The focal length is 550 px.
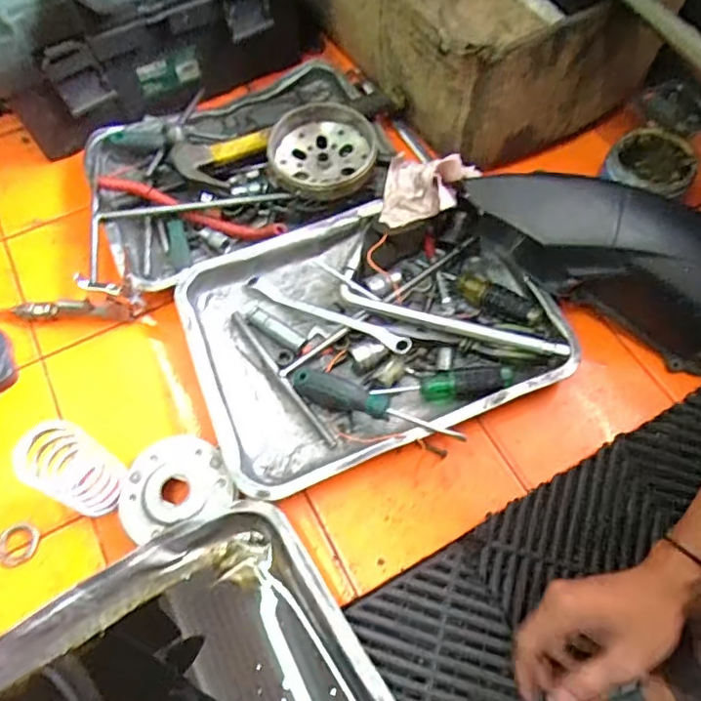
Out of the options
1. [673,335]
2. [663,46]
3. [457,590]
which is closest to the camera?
[457,590]

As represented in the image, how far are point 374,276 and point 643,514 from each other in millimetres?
366

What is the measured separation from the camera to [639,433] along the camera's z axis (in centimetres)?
56.3

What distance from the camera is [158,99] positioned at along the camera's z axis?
766 mm

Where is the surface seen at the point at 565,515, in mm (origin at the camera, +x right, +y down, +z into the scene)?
(212, 163, 547)

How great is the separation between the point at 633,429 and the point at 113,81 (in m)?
0.75

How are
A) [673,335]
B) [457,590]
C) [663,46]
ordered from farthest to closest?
1. [663,46]
2. [673,335]
3. [457,590]

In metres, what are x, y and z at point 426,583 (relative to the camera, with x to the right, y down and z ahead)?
(0.071, 0.219, 0.521)

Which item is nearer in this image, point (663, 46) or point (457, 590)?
point (457, 590)

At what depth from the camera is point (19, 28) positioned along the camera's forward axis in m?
0.63

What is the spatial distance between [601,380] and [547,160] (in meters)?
0.30

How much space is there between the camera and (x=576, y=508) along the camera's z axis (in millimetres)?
549

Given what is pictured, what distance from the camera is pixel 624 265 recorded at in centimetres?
56.0

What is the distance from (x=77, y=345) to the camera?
63.9cm

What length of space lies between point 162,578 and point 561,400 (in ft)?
1.46

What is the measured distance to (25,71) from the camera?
2.146 ft

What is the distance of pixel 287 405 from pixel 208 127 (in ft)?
1.41

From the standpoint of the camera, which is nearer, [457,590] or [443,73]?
[457,590]

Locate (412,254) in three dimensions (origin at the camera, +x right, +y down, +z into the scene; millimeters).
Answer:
(75, -116, 669)

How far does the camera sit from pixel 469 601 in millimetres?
514

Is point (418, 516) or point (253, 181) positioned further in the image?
point (253, 181)

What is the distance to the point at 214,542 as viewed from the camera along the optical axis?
0.52 meters

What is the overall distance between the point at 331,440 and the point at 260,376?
0.11 metres
